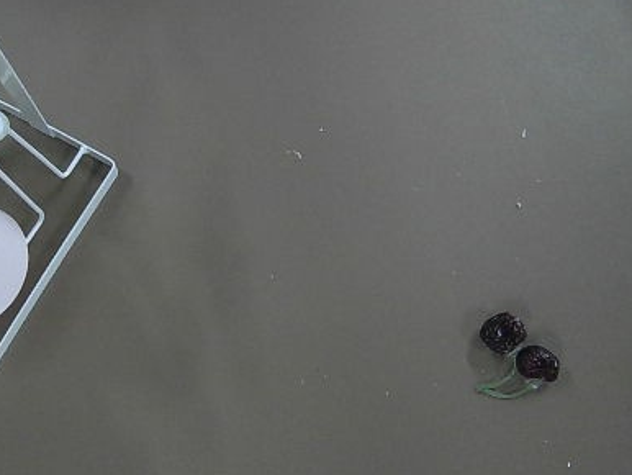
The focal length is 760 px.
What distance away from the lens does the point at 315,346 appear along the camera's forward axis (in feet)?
1.67

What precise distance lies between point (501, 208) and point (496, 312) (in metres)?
0.07

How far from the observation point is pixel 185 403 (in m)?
0.49

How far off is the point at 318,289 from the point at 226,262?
0.214 ft

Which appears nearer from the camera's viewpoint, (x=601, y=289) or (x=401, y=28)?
(x=601, y=289)

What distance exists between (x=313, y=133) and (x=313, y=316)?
134 mm

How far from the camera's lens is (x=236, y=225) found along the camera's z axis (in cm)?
52.7

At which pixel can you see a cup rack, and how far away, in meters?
(38, 285), 0.499 meters

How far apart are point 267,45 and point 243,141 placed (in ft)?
0.26

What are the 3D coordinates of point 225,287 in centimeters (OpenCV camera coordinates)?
(-6.2, 3.4, 51.4)

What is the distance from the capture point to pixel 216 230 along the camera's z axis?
20.65 inches

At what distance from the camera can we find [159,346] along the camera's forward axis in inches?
19.65

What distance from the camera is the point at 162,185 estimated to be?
1.739 feet

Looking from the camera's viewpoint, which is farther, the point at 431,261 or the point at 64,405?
the point at 431,261

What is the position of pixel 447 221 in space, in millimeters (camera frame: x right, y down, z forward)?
(92, -11, 542)

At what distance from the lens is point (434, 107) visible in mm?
566

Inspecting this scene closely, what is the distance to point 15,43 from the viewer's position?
1.803 feet

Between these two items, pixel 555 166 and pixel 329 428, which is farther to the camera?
pixel 555 166
